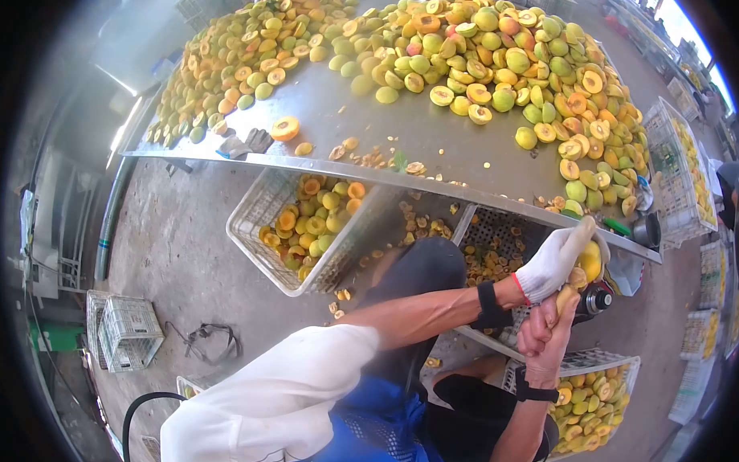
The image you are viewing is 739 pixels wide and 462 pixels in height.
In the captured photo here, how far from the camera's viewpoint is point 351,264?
0.86m

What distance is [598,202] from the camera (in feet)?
1.36

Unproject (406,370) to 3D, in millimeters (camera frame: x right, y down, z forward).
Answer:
(67, 259, 404)

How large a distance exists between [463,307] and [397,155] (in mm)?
352

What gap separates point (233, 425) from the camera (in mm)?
101

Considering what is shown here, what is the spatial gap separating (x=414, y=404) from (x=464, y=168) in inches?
19.37

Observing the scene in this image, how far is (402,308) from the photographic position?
32.3 cm

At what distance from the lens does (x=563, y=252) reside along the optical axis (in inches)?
8.92

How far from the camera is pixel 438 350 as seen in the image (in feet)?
2.56

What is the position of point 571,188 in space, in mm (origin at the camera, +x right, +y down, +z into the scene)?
(466, -103, 425)

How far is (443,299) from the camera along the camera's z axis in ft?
0.99

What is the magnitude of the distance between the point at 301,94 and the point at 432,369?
3.294 ft

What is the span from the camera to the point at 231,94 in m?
0.66

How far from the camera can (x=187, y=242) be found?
1.09 metres

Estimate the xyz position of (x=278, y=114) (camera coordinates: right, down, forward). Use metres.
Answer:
(-0.270, -0.344, 0.636)

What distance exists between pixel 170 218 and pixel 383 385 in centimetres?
152.6
